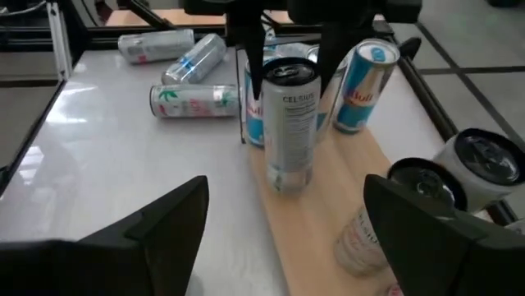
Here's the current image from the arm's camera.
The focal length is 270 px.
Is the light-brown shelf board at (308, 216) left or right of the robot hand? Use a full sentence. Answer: Relative to the end effector, the light-brown shelf board at (308, 216) falls on the right.
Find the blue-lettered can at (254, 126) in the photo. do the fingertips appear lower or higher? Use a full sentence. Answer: In the photo, the fingertips appear lower than the blue-lettered can at (254, 126).
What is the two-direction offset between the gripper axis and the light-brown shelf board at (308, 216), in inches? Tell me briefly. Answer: Move 2.0 in right and 5.7 in down.
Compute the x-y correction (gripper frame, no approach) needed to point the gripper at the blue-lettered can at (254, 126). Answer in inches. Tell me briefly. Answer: Go 0.7 in left and 1.8 in down.
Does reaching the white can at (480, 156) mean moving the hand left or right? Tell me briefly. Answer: The white can at (480, 156) lies to the gripper's right.
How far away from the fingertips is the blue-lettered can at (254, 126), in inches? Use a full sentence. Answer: The blue-lettered can at (254, 126) lies roughly 10.2 in from the fingertips.
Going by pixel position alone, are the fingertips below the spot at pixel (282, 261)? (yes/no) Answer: No.
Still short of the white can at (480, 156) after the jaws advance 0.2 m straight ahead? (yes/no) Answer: no
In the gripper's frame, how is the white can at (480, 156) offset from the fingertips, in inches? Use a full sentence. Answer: The gripper should go 6.4 in right, 1.0 in down and 3.9 in forward.
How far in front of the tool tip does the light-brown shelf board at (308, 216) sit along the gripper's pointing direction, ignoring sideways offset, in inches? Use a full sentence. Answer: In the pointing direction, the distance still to close between the jaws and the light-brown shelf board at (308, 216) is 7.5 in.
